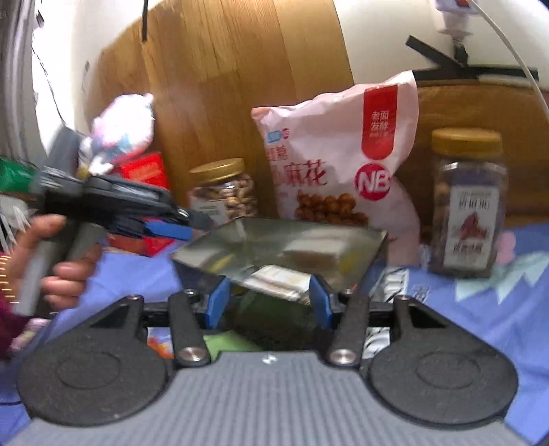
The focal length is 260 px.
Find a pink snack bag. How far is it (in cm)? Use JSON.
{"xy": [336, 149], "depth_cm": 29.9}
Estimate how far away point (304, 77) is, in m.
0.340
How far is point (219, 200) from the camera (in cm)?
39.0
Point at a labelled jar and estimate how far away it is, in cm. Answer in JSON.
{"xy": [223, 191], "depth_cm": 38.9}
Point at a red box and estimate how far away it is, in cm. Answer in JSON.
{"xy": [147, 169], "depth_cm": 47.2}
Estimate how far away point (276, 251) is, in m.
0.242
